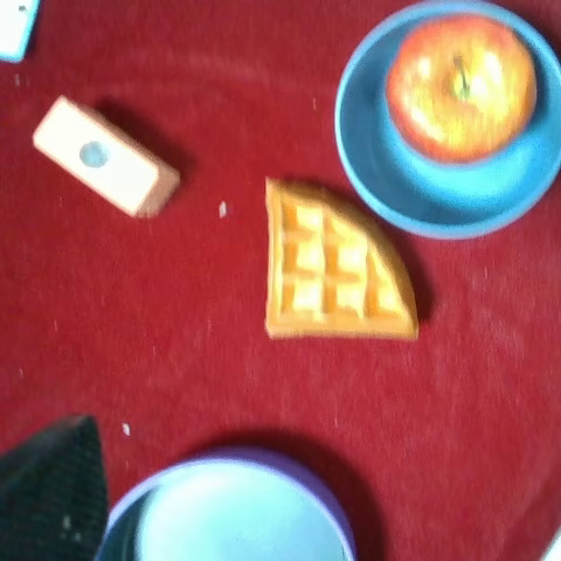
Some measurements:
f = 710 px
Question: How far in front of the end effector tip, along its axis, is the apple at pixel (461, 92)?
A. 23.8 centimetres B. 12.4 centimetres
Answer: A

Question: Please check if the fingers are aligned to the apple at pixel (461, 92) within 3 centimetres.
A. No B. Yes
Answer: A

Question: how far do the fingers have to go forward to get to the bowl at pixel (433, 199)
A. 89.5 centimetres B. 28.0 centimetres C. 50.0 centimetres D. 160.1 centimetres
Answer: B

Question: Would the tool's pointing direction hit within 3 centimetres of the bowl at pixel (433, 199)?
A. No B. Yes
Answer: A

